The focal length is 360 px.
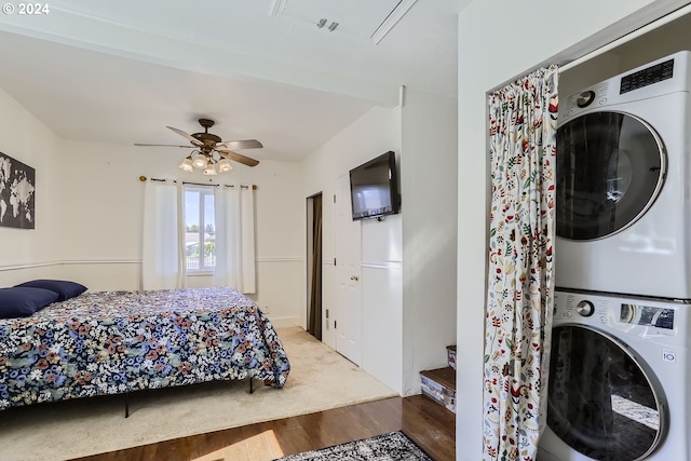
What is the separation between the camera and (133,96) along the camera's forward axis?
307 centimetres

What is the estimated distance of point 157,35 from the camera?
2.20 m

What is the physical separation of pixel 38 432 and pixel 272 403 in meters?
1.49

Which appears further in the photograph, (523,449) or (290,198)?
(290,198)

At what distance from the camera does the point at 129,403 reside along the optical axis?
107 inches

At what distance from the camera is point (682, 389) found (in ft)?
3.82

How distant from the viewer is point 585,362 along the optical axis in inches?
57.5

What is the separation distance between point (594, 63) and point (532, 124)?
793mm

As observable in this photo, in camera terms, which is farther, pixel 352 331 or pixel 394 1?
pixel 352 331

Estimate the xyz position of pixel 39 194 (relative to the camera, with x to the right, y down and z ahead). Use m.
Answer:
(-3.19, -0.37, 3.79)

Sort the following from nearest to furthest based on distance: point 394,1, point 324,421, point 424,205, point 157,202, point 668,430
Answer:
point 668,430, point 394,1, point 324,421, point 424,205, point 157,202

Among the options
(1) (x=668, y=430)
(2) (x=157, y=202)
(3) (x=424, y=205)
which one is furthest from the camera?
(2) (x=157, y=202)

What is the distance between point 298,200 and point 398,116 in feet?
9.03

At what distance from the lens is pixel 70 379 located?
2422mm

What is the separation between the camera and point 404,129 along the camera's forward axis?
298 centimetres

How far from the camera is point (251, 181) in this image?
5.18m

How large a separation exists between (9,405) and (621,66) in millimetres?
4258

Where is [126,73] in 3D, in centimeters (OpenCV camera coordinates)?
(-160, -115, 267)

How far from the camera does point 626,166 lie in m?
1.37

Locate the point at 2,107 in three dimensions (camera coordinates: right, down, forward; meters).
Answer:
(-2.82, -1.01, 3.00)

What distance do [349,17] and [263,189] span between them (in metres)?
3.47

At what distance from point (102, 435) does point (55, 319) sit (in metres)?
0.83

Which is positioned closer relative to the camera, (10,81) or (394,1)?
(394,1)
